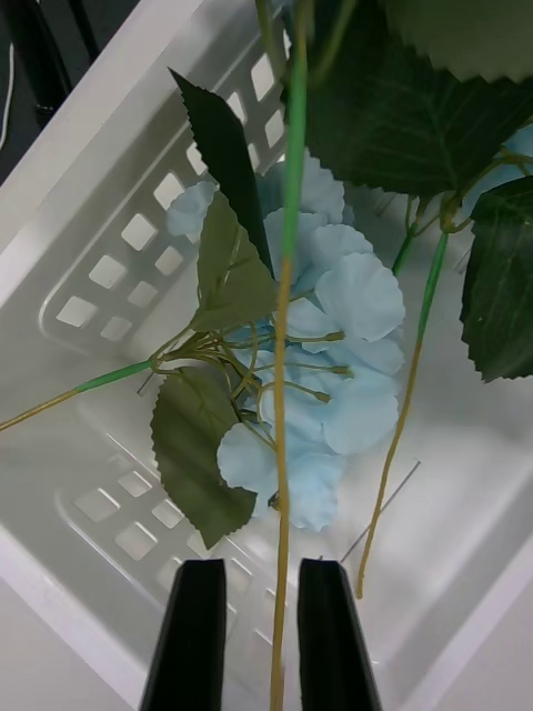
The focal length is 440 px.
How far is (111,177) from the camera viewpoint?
180 millimetres

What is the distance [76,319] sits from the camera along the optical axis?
21.7cm

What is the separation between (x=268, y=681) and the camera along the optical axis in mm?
180

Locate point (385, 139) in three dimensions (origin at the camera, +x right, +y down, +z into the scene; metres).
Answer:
(0.041, -0.074, 0.147)

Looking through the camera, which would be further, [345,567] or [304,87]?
[345,567]

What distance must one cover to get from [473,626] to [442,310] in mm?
166

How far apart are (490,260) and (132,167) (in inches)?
5.79

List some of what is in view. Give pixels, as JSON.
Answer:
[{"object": "long green stem", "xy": [283, 334]}]

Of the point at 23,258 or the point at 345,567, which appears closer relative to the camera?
the point at 23,258

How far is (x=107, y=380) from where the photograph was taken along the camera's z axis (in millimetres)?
246

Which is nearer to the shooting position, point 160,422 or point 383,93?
point 383,93

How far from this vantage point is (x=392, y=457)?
0.251 metres

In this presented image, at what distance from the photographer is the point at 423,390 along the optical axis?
255mm

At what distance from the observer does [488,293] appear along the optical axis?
14.9 centimetres

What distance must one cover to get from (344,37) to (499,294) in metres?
0.096

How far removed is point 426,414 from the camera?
25.4 cm

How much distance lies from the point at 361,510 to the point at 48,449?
0.565 feet

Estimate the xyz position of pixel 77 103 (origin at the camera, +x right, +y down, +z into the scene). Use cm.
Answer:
(-13.3, -18.0, 30.8)
